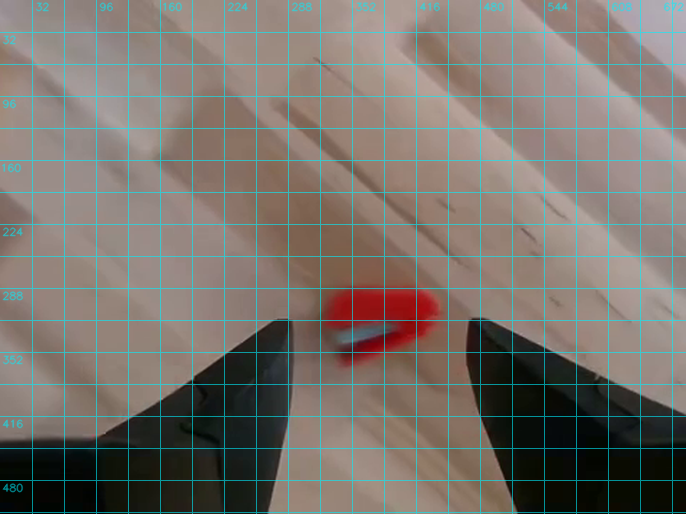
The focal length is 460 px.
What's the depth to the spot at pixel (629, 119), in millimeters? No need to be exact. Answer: 174mm
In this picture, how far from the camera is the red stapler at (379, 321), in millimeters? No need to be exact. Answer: 160mm
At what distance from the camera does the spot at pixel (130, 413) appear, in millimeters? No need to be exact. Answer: 175mm
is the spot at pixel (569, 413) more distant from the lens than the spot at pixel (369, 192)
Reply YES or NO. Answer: NO
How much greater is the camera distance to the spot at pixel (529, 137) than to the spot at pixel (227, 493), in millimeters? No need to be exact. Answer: 111mm
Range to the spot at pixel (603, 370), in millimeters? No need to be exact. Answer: 176mm
